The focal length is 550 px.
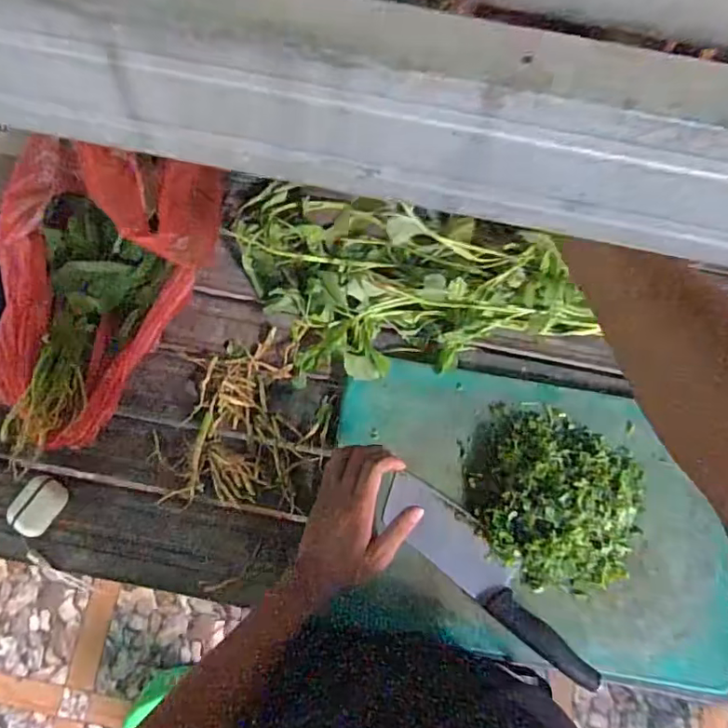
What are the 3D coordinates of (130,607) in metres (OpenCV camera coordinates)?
(-0.617, 0.644, 1.348)

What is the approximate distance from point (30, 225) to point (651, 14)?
0.53m

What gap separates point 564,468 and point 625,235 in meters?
0.40

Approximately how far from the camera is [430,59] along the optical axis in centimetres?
19.8

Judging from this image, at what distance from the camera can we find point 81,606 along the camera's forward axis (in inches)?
52.27

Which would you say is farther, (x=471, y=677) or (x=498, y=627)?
(x=498, y=627)

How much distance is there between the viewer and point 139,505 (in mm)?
572

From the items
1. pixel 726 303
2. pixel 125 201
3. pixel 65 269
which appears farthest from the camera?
pixel 65 269

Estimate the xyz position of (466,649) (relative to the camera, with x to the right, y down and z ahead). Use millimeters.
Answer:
(100, 292, 554)

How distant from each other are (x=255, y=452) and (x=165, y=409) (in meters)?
0.12

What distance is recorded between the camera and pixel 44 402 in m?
0.53

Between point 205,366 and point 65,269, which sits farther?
point 205,366

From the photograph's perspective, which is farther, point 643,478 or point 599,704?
point 599,704

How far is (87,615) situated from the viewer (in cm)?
132.6

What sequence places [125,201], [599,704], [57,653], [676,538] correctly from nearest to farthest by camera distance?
[125,201] → [676,538] → [57,653] → [599,704]

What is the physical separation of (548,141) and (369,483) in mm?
380

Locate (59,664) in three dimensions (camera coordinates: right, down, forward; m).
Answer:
(-0.789, 0.778, 1.293)

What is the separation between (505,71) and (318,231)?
1.648 feet

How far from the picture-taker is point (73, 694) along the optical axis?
4.210 feet

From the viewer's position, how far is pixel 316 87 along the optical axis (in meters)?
0.20

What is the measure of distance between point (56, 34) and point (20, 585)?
5.051 feet

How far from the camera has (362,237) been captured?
691mm

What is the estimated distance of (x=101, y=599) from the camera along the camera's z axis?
4.387ft
